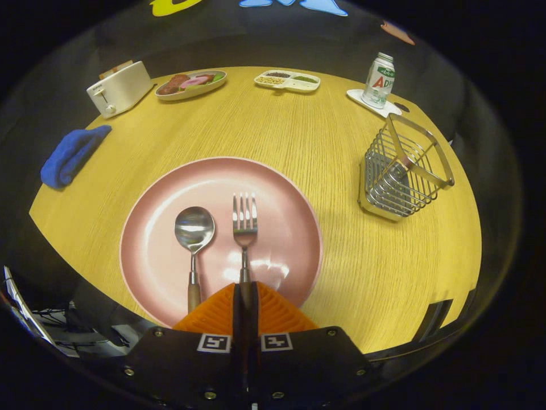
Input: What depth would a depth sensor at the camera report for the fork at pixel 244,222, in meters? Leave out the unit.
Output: 0.164
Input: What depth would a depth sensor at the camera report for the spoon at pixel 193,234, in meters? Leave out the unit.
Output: 0.154
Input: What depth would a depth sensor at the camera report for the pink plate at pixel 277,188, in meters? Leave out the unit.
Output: 0.178
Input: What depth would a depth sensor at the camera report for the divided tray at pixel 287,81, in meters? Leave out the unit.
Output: 0.360
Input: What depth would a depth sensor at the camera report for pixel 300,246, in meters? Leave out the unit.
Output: 0.154
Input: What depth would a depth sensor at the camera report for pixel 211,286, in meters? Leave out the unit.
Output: 0.138
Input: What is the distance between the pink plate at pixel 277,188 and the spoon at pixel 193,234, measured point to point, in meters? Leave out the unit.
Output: 0.093
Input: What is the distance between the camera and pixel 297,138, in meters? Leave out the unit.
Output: 0.245
